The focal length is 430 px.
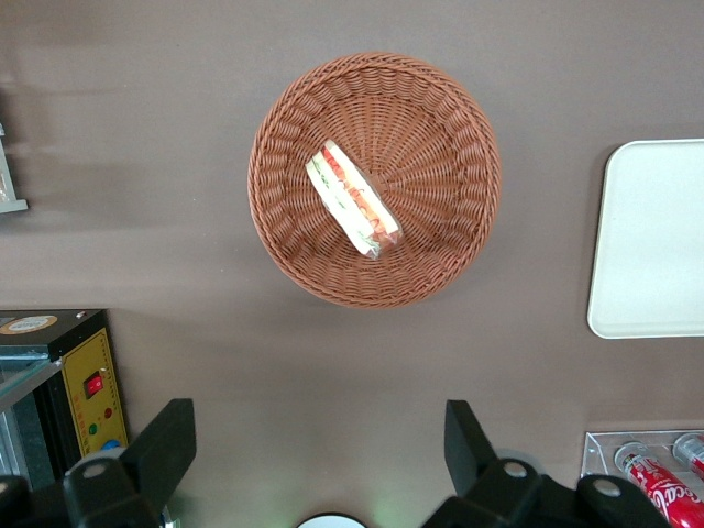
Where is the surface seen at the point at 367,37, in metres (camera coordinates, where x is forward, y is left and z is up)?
(0.498, -0.015, 0.272)

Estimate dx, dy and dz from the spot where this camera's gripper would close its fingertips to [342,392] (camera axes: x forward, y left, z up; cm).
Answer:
(46.2, 0.6, -12.7)

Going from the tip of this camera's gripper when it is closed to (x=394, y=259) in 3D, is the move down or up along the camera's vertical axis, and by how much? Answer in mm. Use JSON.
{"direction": "up", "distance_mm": 66}

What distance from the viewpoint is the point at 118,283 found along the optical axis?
58.4cm

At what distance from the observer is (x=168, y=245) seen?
57.0cm

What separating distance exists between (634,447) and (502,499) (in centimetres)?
68.9

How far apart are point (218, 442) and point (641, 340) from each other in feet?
2.10

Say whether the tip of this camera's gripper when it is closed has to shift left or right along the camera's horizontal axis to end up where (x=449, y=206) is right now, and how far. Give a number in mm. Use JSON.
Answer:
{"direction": "right", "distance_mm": 131}

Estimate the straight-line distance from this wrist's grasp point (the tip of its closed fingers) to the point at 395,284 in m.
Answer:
0.39

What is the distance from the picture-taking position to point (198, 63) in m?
0.51

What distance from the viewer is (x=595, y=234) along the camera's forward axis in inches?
22.03

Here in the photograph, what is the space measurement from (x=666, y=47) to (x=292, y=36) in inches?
17.28

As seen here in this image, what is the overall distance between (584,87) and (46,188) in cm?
68.8

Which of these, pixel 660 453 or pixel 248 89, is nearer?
pixel 248 89

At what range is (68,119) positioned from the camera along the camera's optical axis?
1.730 ft

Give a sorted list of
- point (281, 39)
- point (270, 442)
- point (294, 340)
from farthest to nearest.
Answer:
point (270, 442), point (294, 340), point (281, 39)

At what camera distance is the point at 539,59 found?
19.81 inches

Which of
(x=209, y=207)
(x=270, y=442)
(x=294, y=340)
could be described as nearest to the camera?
(x=209, y=207)

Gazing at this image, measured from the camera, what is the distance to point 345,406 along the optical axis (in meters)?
0.63

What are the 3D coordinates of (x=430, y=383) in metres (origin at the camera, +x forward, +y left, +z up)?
(0.620, -0.110, -0.165)

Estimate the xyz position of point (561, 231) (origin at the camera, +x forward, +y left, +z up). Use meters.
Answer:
(0.559, -0.272, 0.050)

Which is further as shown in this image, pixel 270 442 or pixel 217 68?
pixel 270 442

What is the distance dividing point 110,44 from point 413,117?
370 mm

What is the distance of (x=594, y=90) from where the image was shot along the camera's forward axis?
1.680 feet

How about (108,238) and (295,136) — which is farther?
(108,238)

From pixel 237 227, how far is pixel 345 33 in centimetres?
27.2

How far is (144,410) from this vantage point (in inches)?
25.09
